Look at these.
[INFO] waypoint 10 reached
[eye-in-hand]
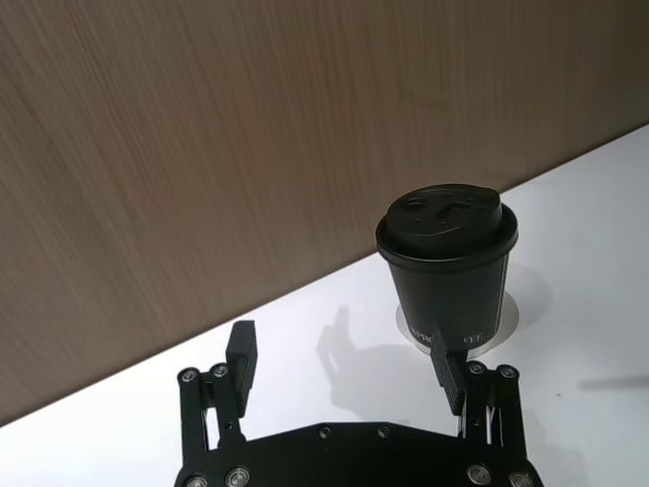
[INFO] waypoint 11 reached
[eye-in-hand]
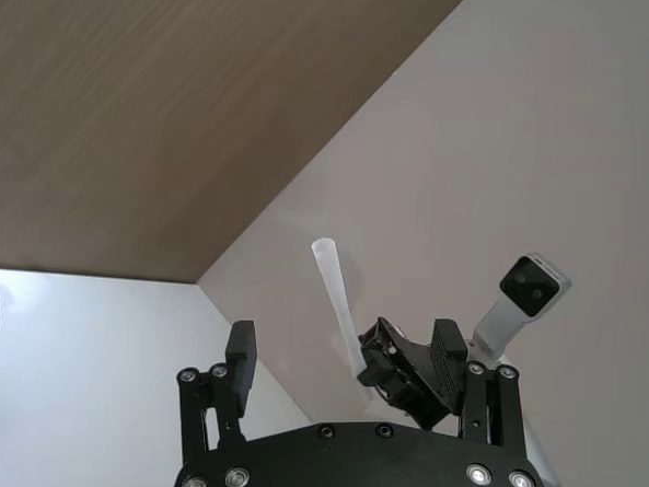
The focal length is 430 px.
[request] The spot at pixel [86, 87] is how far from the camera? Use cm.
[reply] The spot at pixel [86, 87] sits about 40.4 cm away.
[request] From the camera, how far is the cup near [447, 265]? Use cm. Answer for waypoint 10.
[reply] 24.8 cm, roughly.
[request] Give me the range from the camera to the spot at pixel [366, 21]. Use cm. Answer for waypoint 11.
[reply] It's about 63.5 cm away.
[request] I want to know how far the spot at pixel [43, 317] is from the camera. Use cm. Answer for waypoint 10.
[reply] Roughly 33.1 cm.
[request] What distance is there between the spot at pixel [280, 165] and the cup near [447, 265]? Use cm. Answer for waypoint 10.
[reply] Around 18.1 cm.
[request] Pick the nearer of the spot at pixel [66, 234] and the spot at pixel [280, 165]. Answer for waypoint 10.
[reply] The spot at pixel [66, 234] is nearer.
